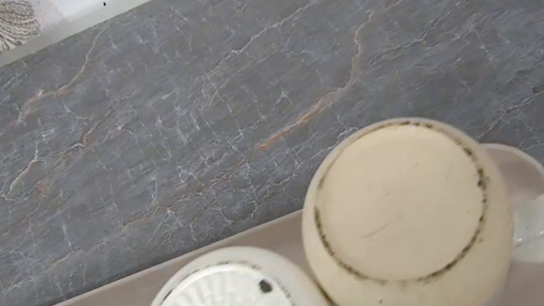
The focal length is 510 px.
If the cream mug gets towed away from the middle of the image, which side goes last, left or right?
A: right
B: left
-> B
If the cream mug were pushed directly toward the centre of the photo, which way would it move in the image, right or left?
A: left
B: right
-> A
